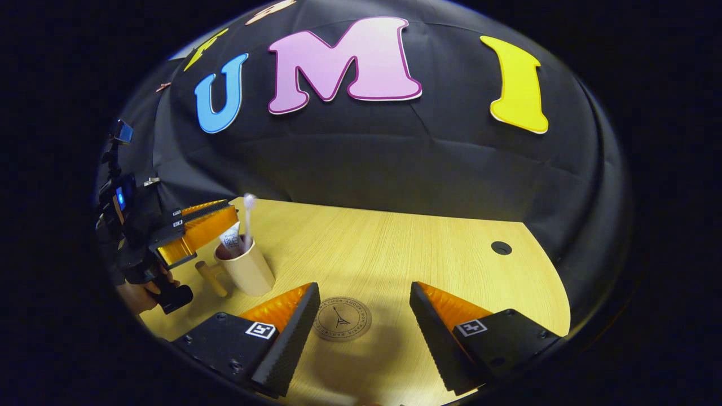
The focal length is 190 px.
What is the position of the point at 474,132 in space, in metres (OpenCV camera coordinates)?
(0.240, -0.182, 0.302)

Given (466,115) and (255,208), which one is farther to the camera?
(255,208)

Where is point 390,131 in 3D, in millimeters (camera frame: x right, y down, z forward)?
(62, -189, 361)

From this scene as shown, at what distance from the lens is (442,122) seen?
314 mm

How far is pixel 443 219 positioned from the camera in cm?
45.5

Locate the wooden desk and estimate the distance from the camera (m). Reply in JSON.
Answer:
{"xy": [394, 254], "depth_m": 0.350}

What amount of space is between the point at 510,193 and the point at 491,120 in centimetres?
21.4

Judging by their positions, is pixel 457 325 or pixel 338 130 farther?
pixel 338 130

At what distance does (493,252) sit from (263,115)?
2.284ft

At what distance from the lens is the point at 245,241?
0.25m

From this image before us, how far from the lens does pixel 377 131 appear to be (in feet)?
1.21

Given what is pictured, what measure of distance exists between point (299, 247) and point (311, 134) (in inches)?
12.28

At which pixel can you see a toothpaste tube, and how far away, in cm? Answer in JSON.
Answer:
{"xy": [231, 242], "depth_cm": 23.0}

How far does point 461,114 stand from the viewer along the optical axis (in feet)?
0.95

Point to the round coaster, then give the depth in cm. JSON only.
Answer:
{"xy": [342, 318], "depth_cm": 21.6}

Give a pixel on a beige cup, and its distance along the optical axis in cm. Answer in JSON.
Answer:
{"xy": [251, 275], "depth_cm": 23.5}

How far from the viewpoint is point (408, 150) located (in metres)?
0.38

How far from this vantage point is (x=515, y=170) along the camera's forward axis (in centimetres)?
31.0

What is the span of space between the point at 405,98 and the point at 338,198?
364 mm

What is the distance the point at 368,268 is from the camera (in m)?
0.32

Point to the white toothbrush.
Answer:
(248, 217)

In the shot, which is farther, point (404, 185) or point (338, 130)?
point (404, 185)
